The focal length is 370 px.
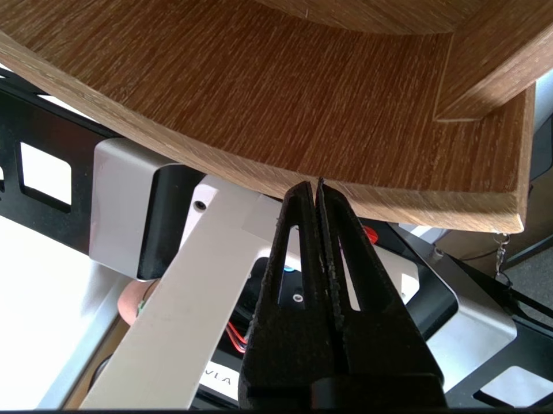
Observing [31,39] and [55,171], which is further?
[55,171]

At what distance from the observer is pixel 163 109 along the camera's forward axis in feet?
0.563

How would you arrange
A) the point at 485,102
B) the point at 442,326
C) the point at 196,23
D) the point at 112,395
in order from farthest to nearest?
the point at 442,326, the point at 196,23, the point at 112,395, the point at 485,102

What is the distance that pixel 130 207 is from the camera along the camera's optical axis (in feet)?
1.055

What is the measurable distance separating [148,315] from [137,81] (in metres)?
0.119

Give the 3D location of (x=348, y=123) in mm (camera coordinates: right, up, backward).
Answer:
(33, 38, -168)

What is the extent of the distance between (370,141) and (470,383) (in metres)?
0.297

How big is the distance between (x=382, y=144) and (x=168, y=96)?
10.1 cm

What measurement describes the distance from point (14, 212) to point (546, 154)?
67.8 centimetres

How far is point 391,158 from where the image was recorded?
0.150 meters

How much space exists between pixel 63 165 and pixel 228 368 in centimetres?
25.0

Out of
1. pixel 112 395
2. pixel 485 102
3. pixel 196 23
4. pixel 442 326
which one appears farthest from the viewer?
pixel 442 326

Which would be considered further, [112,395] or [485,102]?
[112,395]

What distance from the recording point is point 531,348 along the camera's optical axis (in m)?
0.302

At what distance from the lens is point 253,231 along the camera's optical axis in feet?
0.896

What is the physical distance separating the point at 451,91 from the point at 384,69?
0.043 m

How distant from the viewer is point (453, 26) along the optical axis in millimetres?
185

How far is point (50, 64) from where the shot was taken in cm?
16.0

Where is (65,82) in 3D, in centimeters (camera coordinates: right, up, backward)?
(-9.2, 5.4, -16.2)

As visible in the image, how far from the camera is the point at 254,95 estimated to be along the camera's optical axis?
0.183m

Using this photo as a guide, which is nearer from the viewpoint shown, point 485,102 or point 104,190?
point 485,102

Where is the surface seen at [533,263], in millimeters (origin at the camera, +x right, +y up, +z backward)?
(633, -138, -890)

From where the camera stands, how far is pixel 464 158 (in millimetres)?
137
